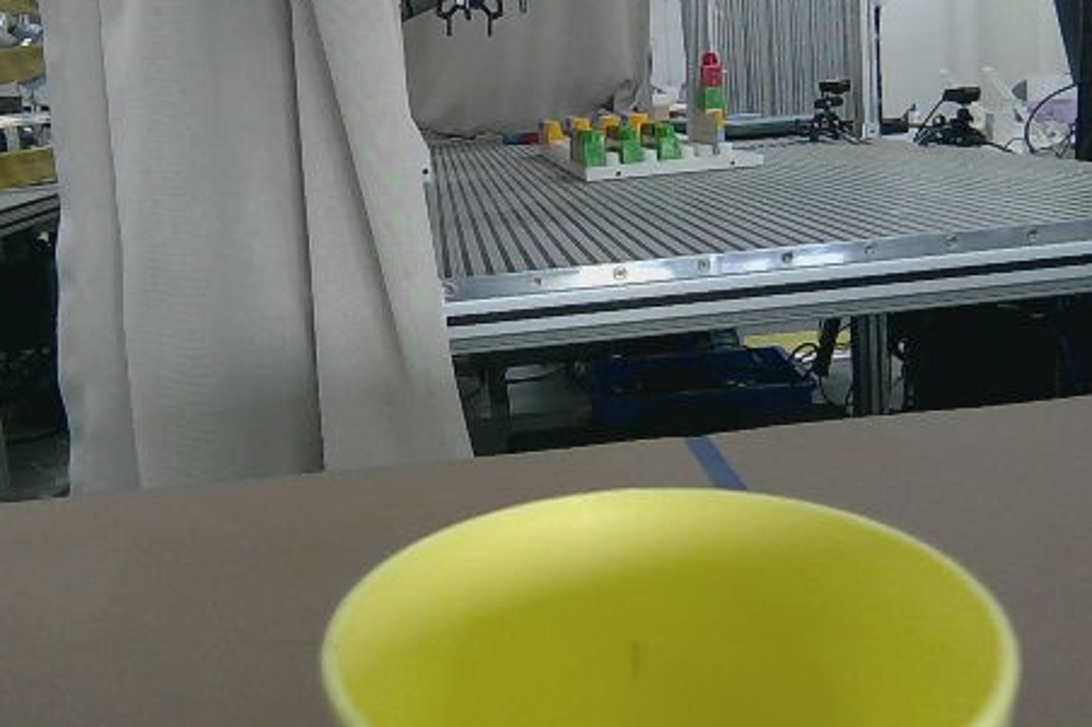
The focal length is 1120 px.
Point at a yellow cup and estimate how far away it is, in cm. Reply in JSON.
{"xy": [607, 662], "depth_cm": 16.6}
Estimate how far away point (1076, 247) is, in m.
1.058
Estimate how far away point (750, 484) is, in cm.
39.9
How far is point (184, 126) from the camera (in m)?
0.927
